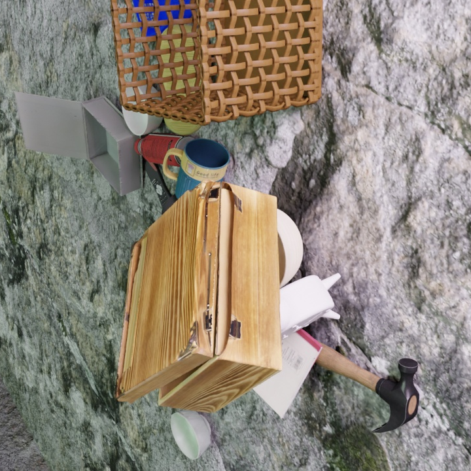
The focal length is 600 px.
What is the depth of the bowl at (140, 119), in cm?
122.2
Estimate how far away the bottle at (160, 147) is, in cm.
120.0
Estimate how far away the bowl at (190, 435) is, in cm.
142.4
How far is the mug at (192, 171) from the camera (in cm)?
110.2
